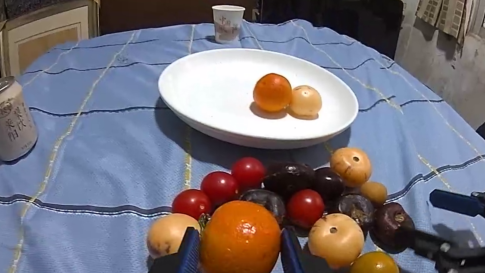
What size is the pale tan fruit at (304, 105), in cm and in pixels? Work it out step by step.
Actual size: about 4.2 cm
Opposite edges: (302, 119), (309, 86)
Apparent size = sqrt((309 - 302)^2 + (119 - 86)^2) = 34 px
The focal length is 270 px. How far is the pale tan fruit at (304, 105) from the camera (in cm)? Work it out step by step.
Depth = focal length * actual size / apparent size = 270 * 4.2 / 34 = 33.4 cm
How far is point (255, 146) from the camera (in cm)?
25.1
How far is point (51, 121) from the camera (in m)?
0.29
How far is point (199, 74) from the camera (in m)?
0.37
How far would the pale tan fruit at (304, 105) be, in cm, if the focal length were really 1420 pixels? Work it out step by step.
Depth = focal length * actual size / apparent size = 1420 * 4.2 / 34 = 175.4 cm
